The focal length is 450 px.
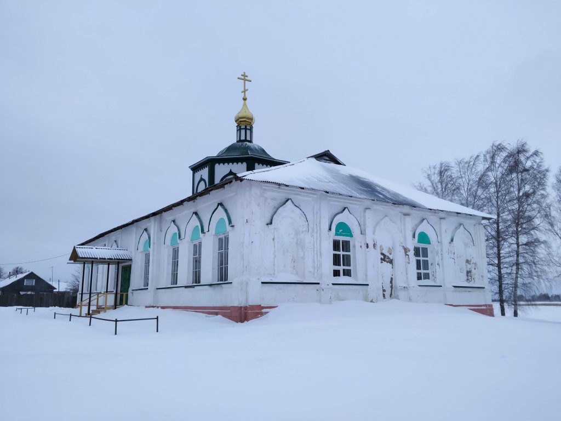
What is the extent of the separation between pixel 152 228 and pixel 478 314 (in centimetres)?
1199

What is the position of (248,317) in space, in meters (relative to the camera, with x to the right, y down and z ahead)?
(-0.81, 2.68, 11.26)

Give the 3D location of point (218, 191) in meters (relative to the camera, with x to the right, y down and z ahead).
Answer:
(-1.81, -0.56, 13.17)

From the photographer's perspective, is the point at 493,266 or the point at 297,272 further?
the point at 493,266

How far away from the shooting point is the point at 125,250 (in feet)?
63.3

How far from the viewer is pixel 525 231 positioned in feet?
72.4

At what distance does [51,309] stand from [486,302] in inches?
855

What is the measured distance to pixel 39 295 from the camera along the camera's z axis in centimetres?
3272

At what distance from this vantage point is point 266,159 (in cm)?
2128

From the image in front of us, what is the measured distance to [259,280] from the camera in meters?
11.6

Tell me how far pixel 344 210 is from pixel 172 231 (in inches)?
252

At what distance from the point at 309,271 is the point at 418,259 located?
4905 mm

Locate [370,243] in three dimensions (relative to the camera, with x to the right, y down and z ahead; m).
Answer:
(2.81, 1.03, 13.98)

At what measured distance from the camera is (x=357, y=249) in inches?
539

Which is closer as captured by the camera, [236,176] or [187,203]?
[236,176]

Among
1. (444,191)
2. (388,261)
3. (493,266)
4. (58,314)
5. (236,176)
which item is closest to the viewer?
(236,176)

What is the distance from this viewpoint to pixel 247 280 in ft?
37.5

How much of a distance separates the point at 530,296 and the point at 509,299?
40.3 inches

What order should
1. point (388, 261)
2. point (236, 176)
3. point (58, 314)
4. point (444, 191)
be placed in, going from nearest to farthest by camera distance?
point (236, 176) < point (388, 261) < point (58, 314) < point (444, 191)

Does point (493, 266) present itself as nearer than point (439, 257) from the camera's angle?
No

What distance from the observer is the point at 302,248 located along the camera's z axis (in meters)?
12.6

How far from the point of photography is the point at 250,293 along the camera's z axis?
37.4 ft

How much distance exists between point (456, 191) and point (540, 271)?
7612 millimetres
